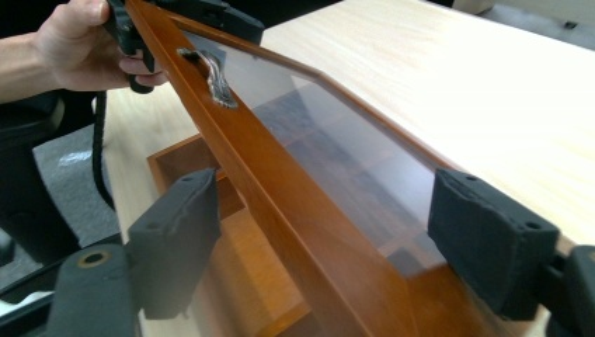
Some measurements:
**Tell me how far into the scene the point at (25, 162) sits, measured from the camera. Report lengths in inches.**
I'd estimate 14.8 in.

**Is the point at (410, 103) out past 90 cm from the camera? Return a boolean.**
false

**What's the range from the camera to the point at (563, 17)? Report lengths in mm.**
1501 mm or so.

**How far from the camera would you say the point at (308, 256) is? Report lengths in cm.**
Around 6.8 cm.

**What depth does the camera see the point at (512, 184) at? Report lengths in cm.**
It's roughly 27.5 cm from the lens.

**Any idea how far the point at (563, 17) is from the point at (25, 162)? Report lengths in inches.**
Estimated: 83.9 in.

